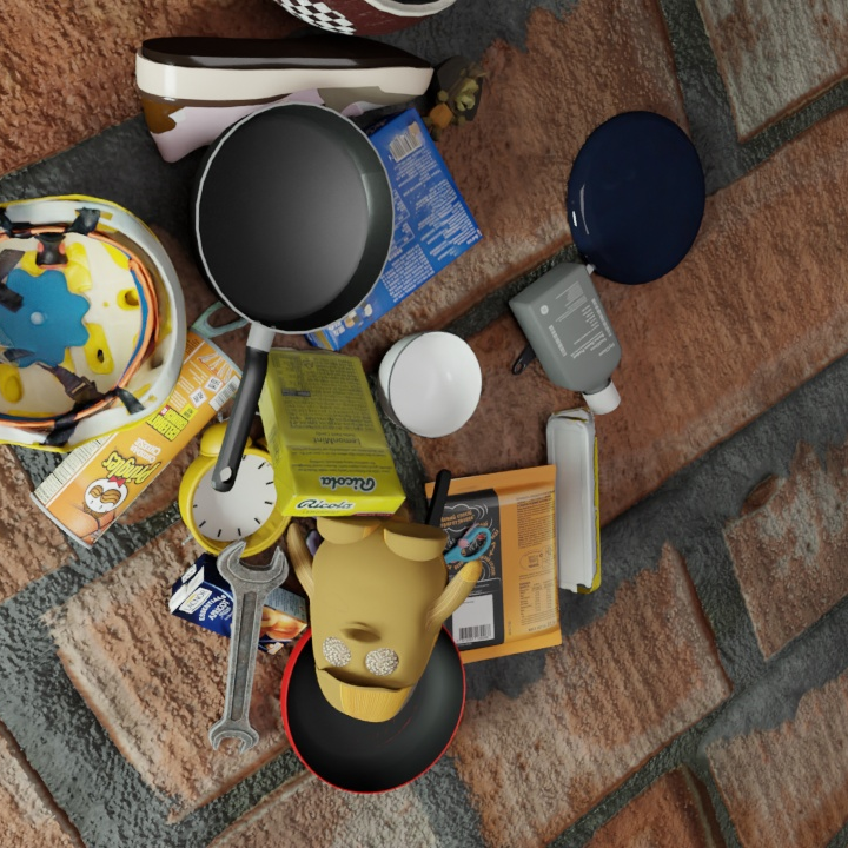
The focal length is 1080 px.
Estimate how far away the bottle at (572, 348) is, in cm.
122.3
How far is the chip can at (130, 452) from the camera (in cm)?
101.2
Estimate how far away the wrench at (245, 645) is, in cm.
108.5
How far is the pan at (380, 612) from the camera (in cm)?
117.3
